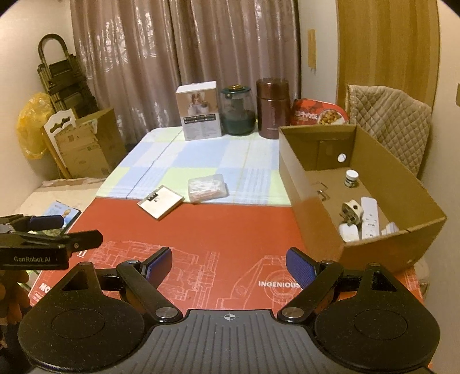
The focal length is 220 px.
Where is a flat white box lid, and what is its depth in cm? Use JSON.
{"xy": [161, 201], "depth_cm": 50.4}
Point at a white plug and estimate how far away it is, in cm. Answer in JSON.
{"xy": [351, 212], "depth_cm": 36.1}
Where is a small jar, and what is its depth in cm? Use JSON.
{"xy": [351, 178], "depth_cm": 45.2}
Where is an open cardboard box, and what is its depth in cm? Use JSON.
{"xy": [313, 198], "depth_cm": 29.1}
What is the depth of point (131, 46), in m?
1.27
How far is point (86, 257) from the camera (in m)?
0.39
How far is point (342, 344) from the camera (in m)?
0.04
